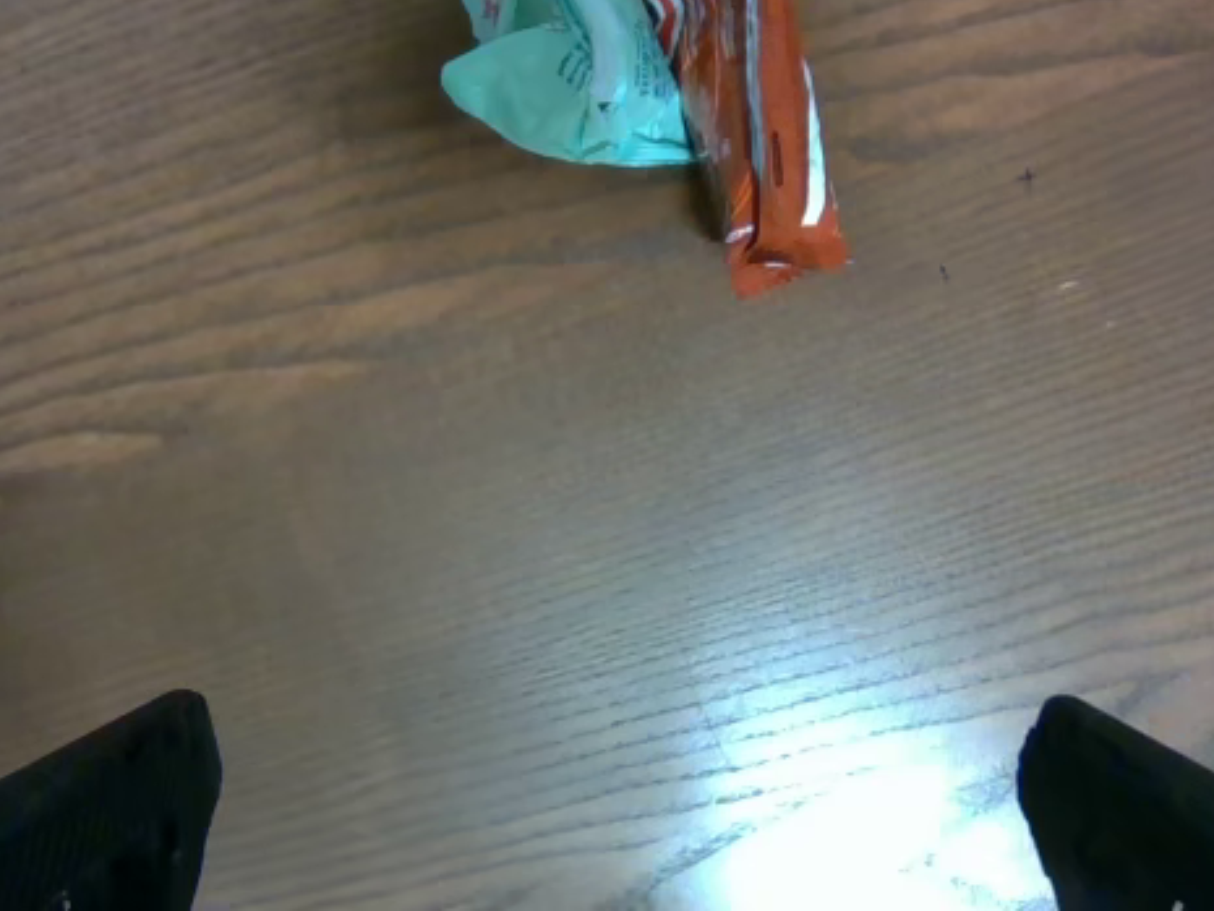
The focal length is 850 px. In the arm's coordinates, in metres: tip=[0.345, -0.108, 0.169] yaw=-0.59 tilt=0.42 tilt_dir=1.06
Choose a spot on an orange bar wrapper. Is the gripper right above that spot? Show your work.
Orange bar wrapper: at (724, 19)
Where the gripper would land: (626, 527)
Error right in the picture ≈ 0.027 m
Error up in the picture ≈ 0.147 m
Picture right, in the arm's axes = (cos(yaw), sin(yaw)) = (cos(-0.59), sin(-0.59)) = (0.831, -0.556)
Picture up, in the arm's axes = (-sin(yaw), cos(yaw)) = (0.556, 0.831)
Move = error right * picture right + error up * picture up = 0.027 * (0.831, -0.556) + 0.147 * (0.556, 0.831) = (0.104, 0.107) m
Target = tip + move = (0.345, -0.108) + (0.104, 0.107) = (0.449, -0.001) m
Length of the move = sqrt(0.104^2 + 0.107^2) = 0.149 m
Lined up (within 0.02 m)? 0.149 >= 0.02, so no
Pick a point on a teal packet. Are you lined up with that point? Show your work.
Teal packet: at (562, 79)
Where the gripper would land: (626, 527)
Error right in the picture ≈ -0.018 m
Error up in the picture ≈ 0.125 m
Picture right, in the arm's axes = (cos(yaw), sin(yaw)) = (cos(-0.59), sin(-0.59)) = (0.831, -0.556)
Picture up, in the arm's axes = (-sin(yaw), cos(yaw)) = (0.556, 0.831)
Move = error right * picture right + error up * picture up = -0.018 * (0.831, -0.556) + 0.125 * (0.556, 0.831) = (0.055, 0.114) m
Target = tip + move = (0.345, -0.108) + (0.055, 0.114) = (0.400, 0.006) m
Length of the move = sqrt(0.055^2 + 0.114^2) = 0.127 m
Lined up (within 0.02 m)? 0.127 >= 0.02, so no
